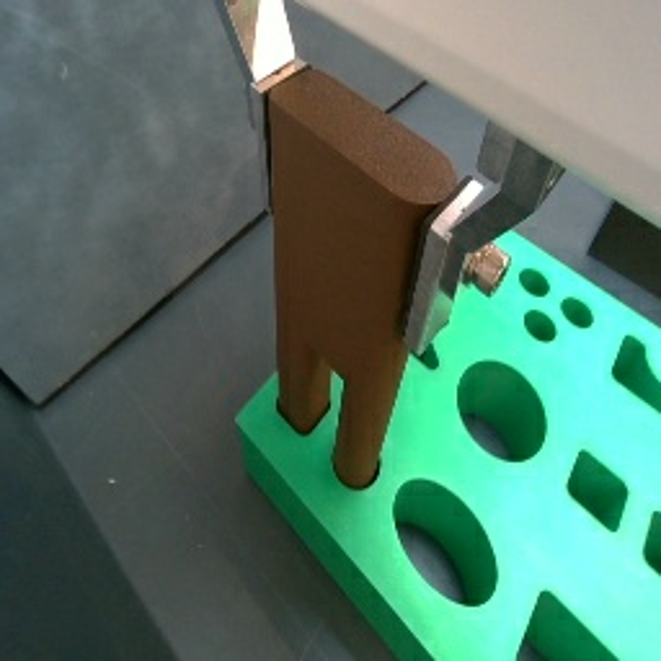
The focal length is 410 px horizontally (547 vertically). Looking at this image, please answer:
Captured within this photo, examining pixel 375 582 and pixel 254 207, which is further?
pixel 254 207

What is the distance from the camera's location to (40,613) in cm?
13.4

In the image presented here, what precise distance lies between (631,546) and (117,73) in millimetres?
402

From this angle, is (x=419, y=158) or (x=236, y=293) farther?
(x=236, y=293)

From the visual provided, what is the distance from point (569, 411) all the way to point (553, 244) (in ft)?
0.637

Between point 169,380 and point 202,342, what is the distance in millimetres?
34

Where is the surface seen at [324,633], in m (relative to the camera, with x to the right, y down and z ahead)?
(0.001, 0.125, 0.222)

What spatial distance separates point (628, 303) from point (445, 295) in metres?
0.327

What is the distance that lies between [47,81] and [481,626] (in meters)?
0.365

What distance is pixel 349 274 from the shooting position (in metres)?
0.139

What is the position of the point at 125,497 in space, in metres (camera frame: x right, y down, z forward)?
(-0.126, 0.078, 0.256)

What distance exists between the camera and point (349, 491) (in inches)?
8.30

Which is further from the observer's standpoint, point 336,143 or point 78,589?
point 78,589

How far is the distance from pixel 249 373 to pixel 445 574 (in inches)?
6.58

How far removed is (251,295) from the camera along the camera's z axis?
1.122ft

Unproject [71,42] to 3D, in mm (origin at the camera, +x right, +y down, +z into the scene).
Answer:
(-181, -157, 288)

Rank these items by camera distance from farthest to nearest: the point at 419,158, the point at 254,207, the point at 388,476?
1. the point at 254,207
2. the point at 388,476
3. the point at 419,158

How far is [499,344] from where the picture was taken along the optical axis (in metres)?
0.261

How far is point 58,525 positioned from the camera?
19.7cm

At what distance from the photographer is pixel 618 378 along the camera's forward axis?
0.944ft

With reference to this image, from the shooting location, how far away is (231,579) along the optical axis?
235 mm

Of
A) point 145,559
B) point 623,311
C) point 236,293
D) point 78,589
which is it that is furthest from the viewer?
point 236,293

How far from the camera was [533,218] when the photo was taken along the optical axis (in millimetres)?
405
